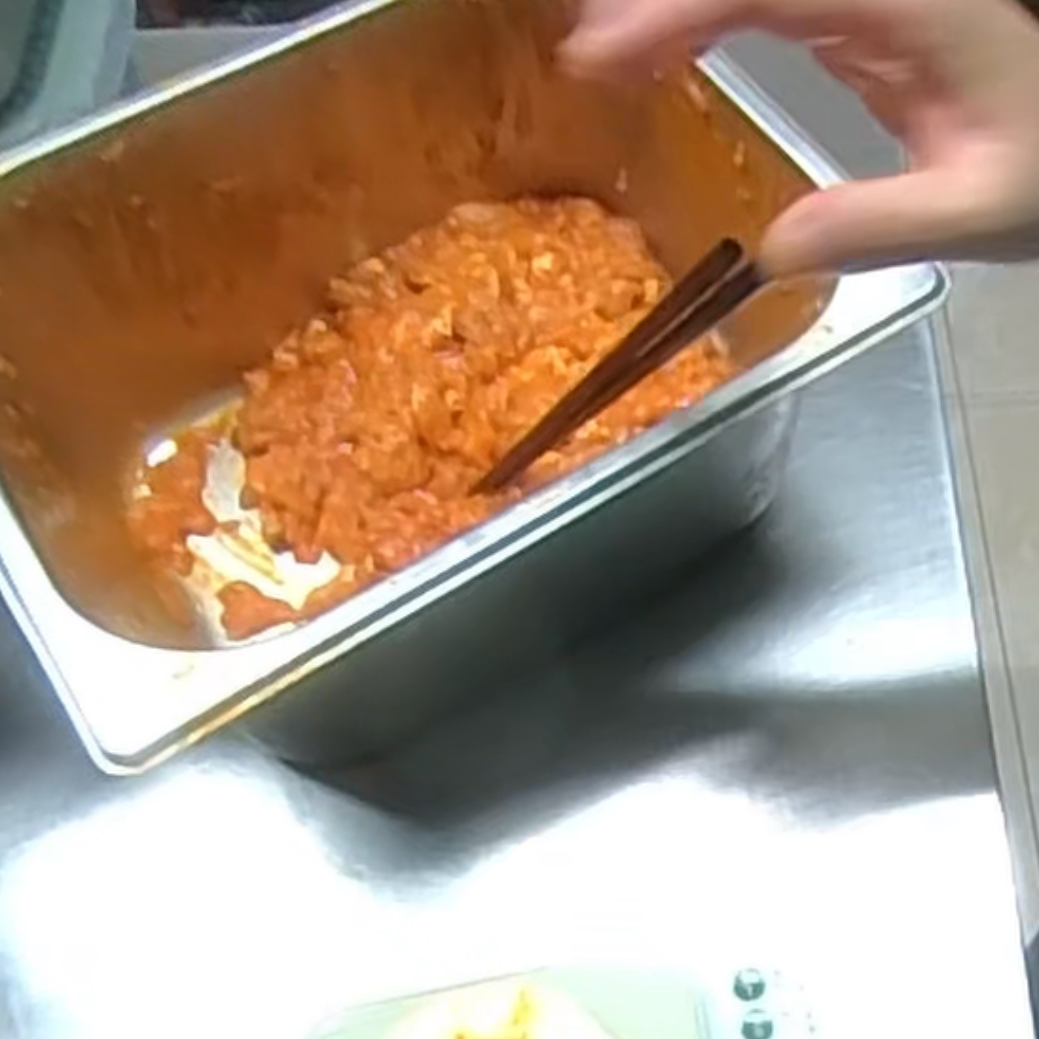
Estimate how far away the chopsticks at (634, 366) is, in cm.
45.2
